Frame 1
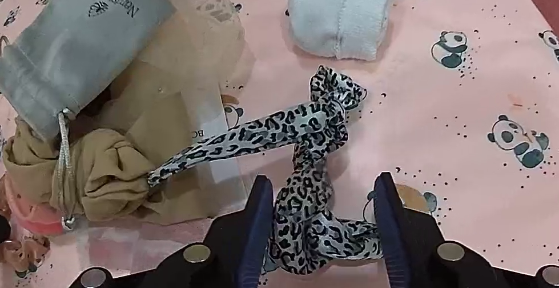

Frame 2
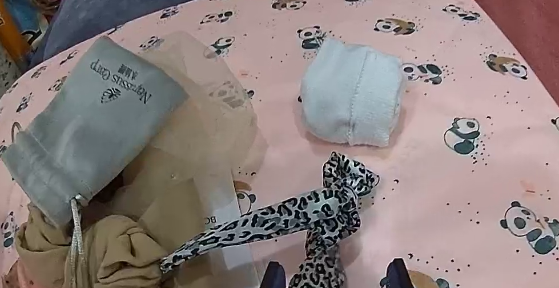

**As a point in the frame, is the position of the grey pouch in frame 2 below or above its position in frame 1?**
below

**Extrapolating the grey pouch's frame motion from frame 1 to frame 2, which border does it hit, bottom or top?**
bottom

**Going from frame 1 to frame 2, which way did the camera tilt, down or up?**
up

